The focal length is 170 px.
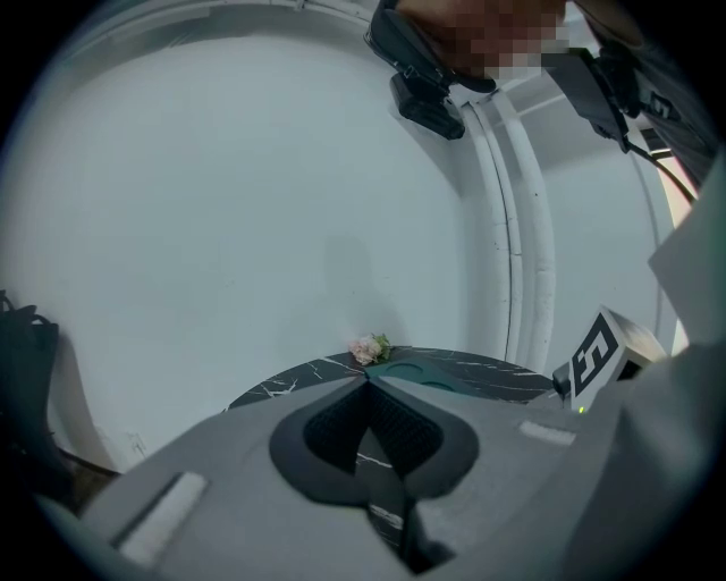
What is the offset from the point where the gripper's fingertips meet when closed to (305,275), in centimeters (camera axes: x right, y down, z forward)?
(-21.3, -10.5, 45.5)

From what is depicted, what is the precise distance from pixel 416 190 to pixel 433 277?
0.471 m

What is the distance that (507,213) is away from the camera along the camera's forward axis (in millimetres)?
585

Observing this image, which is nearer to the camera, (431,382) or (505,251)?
(431,382)

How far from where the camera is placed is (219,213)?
16.49 inches

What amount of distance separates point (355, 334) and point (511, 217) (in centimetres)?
83.4

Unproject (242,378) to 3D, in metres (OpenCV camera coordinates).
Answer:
(-0.416, 0.299, 0.463)

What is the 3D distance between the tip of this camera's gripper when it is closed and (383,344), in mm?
498

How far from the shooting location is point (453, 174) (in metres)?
0.963

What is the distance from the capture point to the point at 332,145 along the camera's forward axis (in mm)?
579

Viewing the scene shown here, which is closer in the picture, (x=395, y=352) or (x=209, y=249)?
(x=209, y=249)

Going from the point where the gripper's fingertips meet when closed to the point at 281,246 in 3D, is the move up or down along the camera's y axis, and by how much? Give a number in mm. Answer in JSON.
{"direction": "up", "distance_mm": 197}

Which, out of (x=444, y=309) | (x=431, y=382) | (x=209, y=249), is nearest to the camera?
(x=431, y=382)

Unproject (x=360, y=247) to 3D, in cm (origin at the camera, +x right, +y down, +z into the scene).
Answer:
(-2.1, -16.6, 65.8)

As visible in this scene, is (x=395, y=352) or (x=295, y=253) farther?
(x=395, y=352)

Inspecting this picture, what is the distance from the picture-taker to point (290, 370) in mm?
485

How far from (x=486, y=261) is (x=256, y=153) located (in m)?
1.240

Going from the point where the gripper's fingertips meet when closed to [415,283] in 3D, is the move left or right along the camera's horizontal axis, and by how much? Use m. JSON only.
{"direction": "right", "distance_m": 0.233}

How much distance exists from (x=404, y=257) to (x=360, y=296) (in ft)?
0.936

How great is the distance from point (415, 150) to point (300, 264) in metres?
0.914

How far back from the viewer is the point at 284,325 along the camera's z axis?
0.534m

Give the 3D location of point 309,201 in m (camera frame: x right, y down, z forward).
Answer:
(-0.203, -0.319, 0.556)

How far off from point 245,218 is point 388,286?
595mm

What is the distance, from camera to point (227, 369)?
44.2 cm

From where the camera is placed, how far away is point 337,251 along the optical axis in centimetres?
61.6

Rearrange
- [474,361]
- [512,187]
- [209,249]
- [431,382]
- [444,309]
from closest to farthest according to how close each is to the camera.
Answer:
[431,382] → [209,249] → [474,361] → [512,187] → [444,309]

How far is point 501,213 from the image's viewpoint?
60.4 cm
